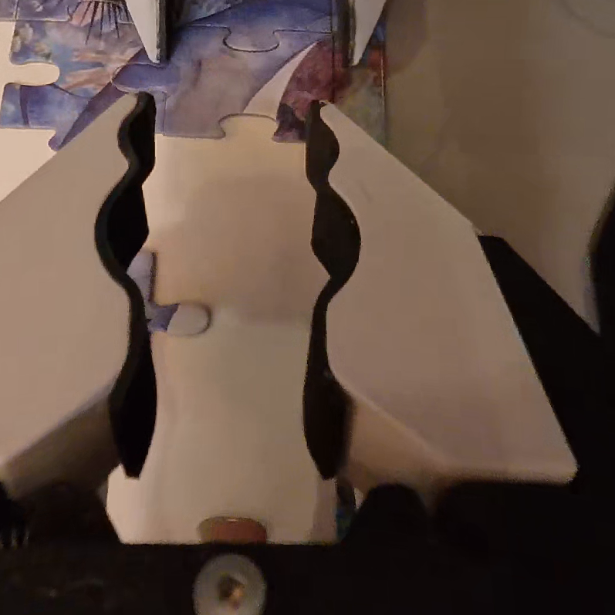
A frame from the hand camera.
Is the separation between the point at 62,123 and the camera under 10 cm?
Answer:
No.
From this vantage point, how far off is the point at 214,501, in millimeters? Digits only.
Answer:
156
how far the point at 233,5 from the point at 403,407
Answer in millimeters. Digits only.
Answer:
142
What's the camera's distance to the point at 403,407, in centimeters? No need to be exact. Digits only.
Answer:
7
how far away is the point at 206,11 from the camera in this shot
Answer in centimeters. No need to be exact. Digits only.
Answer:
17
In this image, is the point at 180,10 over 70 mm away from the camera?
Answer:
Yes.
